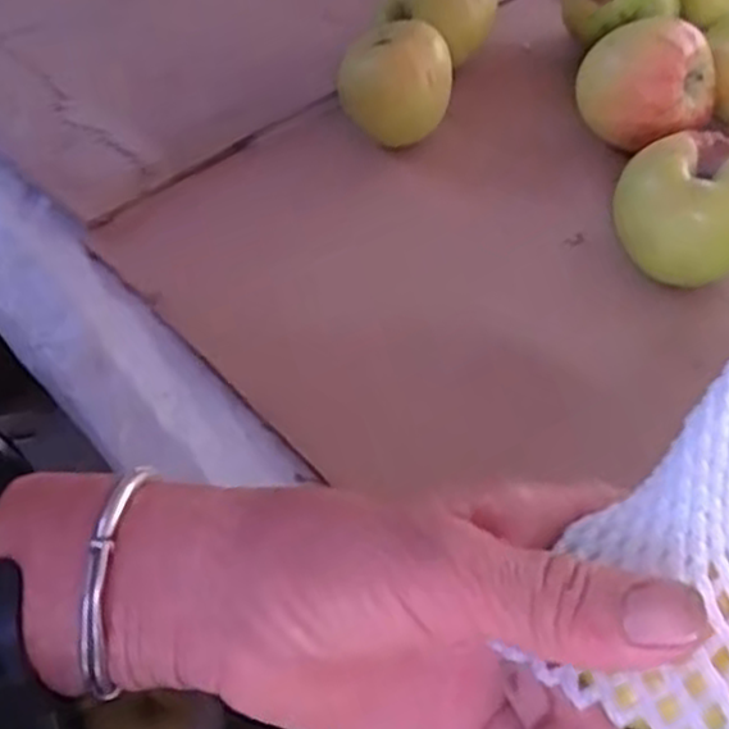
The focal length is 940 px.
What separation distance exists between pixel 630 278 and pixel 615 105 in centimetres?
9.1

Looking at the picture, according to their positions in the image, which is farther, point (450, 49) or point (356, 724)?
point (450, 49)

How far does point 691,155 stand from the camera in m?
0.418

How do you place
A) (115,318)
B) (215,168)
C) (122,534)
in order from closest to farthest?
(122,534), (115,318), (215,168)

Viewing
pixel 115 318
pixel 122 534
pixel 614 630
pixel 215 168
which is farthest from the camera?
pixel 215 168

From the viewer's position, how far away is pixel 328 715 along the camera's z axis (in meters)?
0.254

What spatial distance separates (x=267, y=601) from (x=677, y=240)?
0.276m

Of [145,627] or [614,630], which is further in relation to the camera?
[145,627]

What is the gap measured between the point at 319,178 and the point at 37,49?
194 mm

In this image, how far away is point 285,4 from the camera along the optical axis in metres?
0.625

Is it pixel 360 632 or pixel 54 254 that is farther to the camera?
pixel 54 254

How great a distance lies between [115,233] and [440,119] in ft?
0.580

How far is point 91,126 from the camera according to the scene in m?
0.487

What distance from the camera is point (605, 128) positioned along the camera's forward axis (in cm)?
48.0

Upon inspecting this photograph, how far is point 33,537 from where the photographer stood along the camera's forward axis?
9.48 inches

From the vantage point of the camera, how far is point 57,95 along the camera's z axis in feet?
1.659

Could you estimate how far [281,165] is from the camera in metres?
0.498

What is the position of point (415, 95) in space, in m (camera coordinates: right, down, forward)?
(0.025, -0.134, 0.466)

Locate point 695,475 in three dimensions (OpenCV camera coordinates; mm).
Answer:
(86, 29, 246)

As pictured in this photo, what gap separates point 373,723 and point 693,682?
88mm

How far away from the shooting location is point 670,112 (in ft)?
1.510

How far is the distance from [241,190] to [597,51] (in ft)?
0.650

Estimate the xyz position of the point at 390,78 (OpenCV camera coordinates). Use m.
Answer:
(0.012, -0.140, 0.458)
